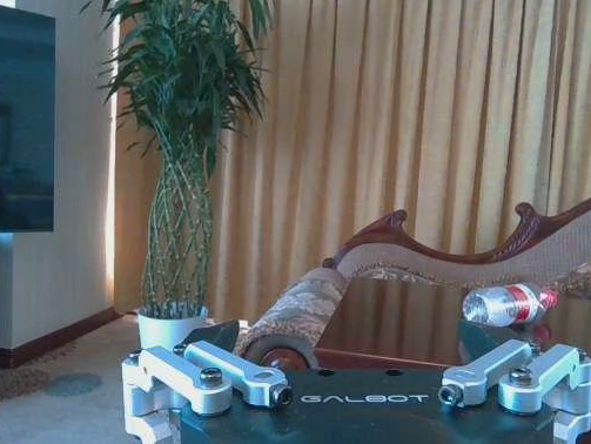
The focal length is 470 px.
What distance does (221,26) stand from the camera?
84.65 inches

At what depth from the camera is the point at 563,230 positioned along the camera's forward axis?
77.24 inches

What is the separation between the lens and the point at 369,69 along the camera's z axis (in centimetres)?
260.4

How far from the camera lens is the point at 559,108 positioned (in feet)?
7.865

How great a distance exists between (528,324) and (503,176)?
1950 mm

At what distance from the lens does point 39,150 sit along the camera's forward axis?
2.093m

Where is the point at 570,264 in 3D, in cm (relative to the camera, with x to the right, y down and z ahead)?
(116.7, 18.2, 187.1)

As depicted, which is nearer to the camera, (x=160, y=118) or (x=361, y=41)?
(x=160, y=118)

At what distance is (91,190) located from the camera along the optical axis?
278.6 cm

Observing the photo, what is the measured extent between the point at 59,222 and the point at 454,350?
2458 mm

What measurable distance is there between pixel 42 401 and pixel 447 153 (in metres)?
2.302

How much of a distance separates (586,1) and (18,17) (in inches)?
108.87

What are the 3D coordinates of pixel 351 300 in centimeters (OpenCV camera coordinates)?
(10.1, 13.8, 81.1)

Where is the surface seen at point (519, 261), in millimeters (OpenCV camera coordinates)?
(1005, 176, 1993)

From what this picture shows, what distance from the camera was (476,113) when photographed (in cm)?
248.0

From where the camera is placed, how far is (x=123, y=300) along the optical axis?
3.045 meters

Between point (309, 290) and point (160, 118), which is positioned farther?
point (160, 118)

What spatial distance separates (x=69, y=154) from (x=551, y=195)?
265.9 centimetres

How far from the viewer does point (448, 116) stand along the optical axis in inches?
99.15

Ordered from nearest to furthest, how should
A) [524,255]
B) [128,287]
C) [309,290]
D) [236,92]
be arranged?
1. [309,290]
2. [524,255]
3. [236,92]
4. [128,287]

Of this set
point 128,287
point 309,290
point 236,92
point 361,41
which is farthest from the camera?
point 128,287

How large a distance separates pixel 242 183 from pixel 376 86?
97.1cm

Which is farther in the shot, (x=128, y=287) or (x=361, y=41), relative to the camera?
(x=128, y=287)
